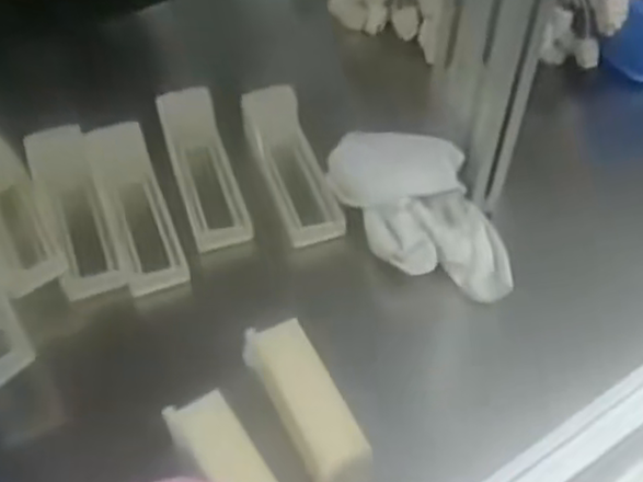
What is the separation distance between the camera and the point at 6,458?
2.084 feet

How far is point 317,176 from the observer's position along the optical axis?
744 millimetres

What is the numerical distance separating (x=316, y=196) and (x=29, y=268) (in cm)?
25.9

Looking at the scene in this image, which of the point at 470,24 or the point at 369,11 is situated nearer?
the point at 470,24

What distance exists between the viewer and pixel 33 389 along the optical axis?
663 mm

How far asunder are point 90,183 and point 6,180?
0.069 metres

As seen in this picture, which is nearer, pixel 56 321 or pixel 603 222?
pixel 56 321

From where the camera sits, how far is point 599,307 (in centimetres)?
113.3

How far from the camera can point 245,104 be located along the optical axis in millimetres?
742

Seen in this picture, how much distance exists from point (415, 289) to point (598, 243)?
0.496 m

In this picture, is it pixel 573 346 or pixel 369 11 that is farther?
pixel 573 346

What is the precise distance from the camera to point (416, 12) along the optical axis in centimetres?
86.3

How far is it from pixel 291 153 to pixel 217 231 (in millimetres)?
107

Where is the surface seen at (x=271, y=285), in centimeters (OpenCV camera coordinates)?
(-4.6, 4.0, 70.8)

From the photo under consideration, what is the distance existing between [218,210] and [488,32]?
0.285 meters

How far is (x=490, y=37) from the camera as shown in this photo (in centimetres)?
60.6

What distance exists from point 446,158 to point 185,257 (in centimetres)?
24.4

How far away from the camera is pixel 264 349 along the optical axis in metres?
0.595

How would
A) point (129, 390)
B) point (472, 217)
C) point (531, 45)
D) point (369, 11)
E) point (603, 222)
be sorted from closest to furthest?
point (531, 45) < point (472, 217) < point (129, 390) < point (369, 11) < point (603, 222)

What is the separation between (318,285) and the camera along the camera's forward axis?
709 millimetres

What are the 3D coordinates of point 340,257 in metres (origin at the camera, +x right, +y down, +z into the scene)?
(0.017, 0.015, 0.709)

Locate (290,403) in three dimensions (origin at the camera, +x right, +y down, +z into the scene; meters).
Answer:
(-0.022, 0.120, 0.574)

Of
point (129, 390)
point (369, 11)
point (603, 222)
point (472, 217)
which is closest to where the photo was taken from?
point (472, 217)
